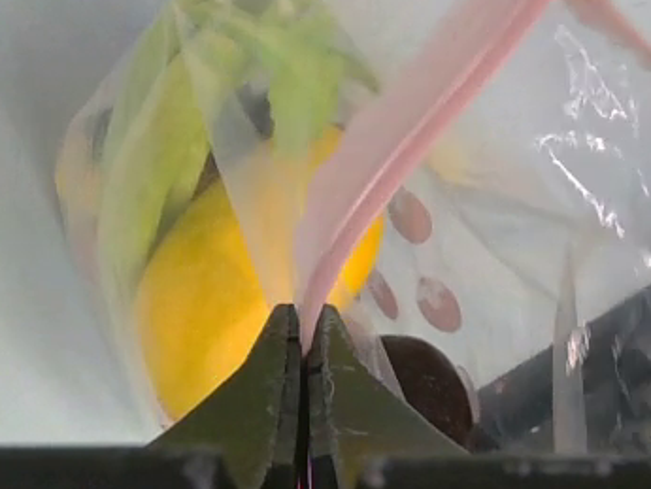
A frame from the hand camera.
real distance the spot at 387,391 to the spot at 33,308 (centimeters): 32.0
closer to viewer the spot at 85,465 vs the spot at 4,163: spot at 85,465
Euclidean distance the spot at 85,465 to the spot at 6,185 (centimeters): 36.6
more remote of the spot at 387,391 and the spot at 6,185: spot at 6,185
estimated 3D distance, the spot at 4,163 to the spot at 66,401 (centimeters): 12.8
